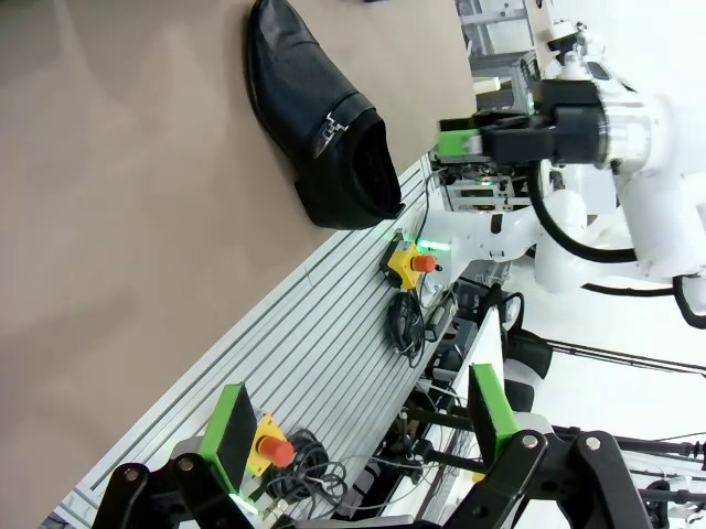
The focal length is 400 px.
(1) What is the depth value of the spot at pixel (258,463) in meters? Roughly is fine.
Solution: About 0.53 metres
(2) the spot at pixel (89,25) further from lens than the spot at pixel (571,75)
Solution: No
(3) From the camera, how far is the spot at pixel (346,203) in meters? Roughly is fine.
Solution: About 0.40 metres
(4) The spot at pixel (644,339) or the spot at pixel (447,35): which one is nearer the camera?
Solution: The spot at pixel (447,35)
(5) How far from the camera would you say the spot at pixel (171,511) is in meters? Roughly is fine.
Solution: About 0.09 metres
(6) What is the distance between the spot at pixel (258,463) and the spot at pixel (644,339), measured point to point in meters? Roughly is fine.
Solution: About 3.12 metres
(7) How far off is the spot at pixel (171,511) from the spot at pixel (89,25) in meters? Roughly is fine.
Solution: About 0.33 metres
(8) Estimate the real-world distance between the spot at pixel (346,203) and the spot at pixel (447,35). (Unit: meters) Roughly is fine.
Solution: About 0.61 metres
